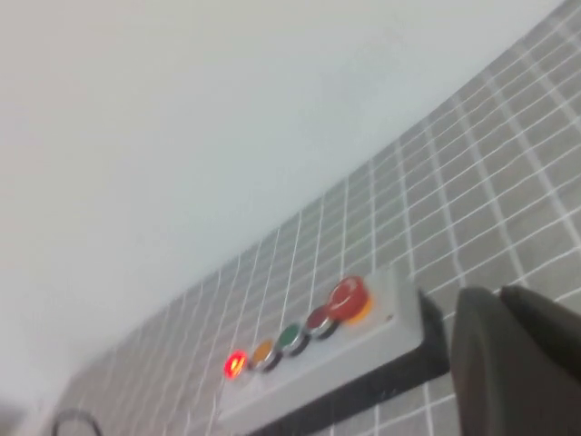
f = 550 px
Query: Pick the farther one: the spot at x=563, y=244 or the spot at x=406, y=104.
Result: the spot at x=406, y=104
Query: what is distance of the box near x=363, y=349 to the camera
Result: roughly 0.412 m
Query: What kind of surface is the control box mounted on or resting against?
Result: A grey surface with grid lines
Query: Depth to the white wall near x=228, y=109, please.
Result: roughly 0.735 m
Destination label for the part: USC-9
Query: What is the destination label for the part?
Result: USC-9
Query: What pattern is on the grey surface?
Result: A grid of pale lines
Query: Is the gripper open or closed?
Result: Can't tell from this view
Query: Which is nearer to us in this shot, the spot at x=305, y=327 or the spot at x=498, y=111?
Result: the spot at x=305, y=327
